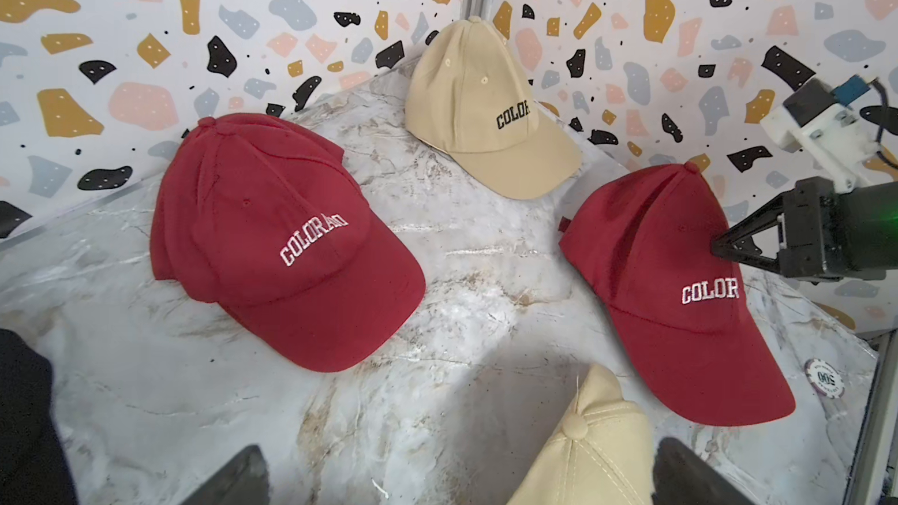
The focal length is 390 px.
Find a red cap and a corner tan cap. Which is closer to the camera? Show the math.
Red cap: at (270, 238), depth ≈ 33.4 cm
Corner tan cap: at (474, 113), depth ≈ 49.3 cm
Depths: 33.4 < 49.3
Closer to the camera: red cap
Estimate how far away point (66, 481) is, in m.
0.279
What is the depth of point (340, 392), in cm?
34.3
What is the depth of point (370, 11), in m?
0.532
